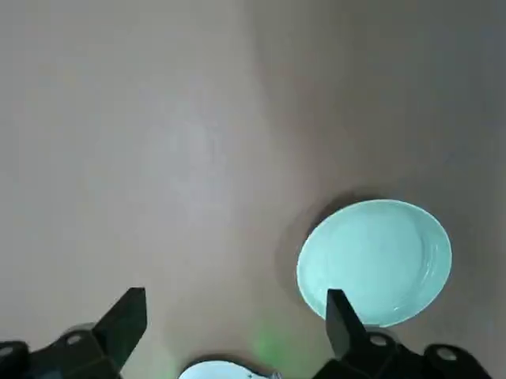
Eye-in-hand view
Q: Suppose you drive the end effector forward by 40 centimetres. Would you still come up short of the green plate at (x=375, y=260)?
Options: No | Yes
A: No
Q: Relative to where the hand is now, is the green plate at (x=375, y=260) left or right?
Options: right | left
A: right
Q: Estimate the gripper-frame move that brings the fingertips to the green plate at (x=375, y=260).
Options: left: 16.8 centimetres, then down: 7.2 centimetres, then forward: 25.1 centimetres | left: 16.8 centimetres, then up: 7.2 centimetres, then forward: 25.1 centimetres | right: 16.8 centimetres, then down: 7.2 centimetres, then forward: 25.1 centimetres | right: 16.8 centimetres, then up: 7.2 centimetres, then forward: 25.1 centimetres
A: right: 16.8 centimetres, then down: 7.2 centimetres, then forward: 25.1 centimetres
